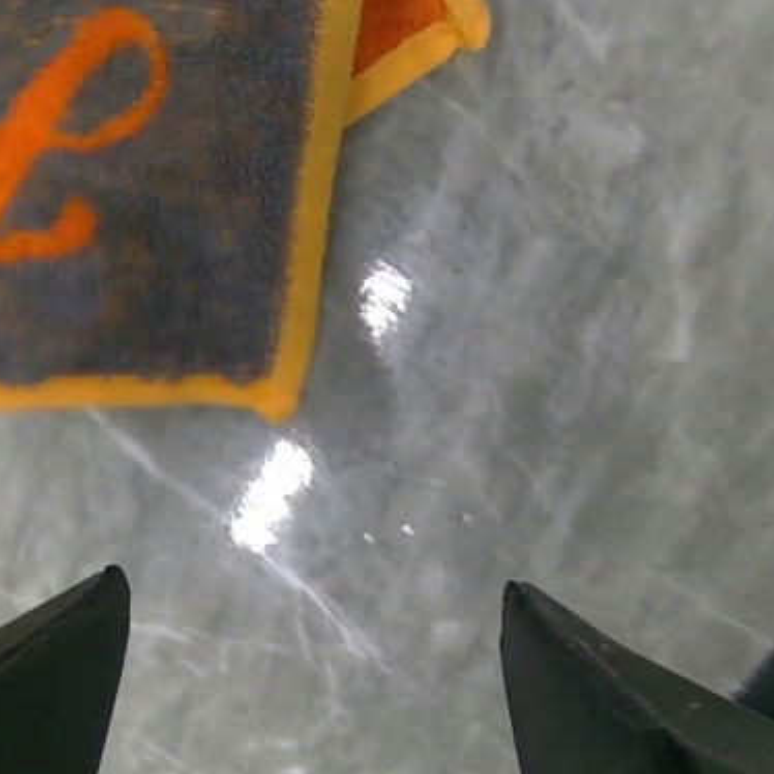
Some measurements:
lateral correction for the orange towel at (410, 38) - right
tool tip to the orange towel at (410, 38) along axis - 9.0 cm
